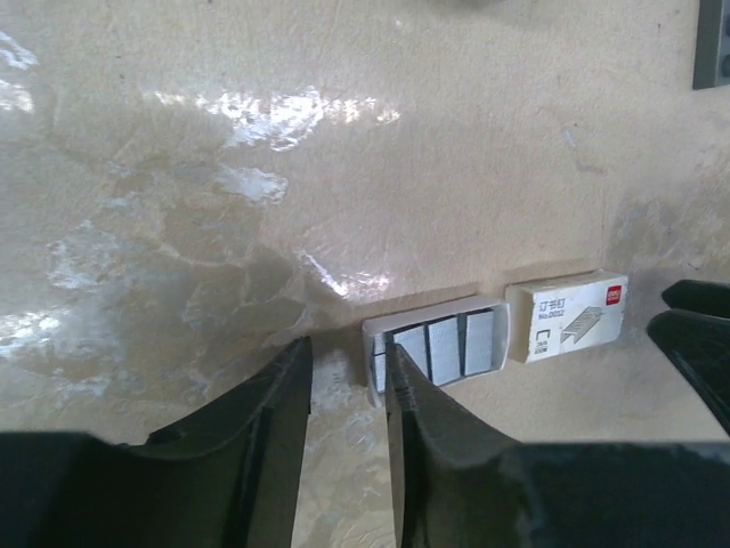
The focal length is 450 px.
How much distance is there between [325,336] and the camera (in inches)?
6.26

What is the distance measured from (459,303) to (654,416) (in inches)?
6.72

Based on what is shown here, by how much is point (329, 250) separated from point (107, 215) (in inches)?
2.60

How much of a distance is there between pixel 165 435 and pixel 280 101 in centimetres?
9.9

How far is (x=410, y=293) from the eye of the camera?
0.553 ft

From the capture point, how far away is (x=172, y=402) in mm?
143

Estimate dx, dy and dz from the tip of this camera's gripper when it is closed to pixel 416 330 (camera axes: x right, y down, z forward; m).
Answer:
(0.024, -0.006, 0.010)

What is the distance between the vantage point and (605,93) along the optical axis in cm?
18.1

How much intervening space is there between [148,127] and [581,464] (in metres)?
0.129

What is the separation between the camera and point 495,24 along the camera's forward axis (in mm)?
154

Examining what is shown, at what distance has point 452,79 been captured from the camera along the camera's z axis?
0.153 meters

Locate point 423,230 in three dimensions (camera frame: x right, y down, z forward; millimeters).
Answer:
(19, -17, 164)

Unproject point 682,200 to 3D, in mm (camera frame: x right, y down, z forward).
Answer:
(154, -38, 218)

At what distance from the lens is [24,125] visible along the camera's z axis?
0.110m

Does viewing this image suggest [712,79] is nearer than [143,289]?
No

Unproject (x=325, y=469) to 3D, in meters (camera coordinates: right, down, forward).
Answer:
(-0.018, 0.075, 0.174)

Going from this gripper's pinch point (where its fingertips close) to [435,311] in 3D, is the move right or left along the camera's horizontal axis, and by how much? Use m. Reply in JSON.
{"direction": "right", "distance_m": 0.032}

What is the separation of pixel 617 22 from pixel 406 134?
0.103 metres

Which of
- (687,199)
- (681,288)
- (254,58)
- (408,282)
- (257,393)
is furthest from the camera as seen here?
(687,199)

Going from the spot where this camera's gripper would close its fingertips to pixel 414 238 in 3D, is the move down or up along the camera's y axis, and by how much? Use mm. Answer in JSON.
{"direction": "up", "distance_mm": 39}

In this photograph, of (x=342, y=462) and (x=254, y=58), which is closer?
(x=254, y=58)

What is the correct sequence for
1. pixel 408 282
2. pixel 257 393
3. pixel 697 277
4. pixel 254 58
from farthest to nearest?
1. pixel 697 277
2. pixel 408 282
3. pixel 254 58
4. pixel 257 393

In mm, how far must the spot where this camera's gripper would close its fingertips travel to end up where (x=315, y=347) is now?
16

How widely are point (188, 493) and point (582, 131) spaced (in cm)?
19.0

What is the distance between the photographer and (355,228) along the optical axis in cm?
15.3

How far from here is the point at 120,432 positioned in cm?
13.9

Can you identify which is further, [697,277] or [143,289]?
[697,277]
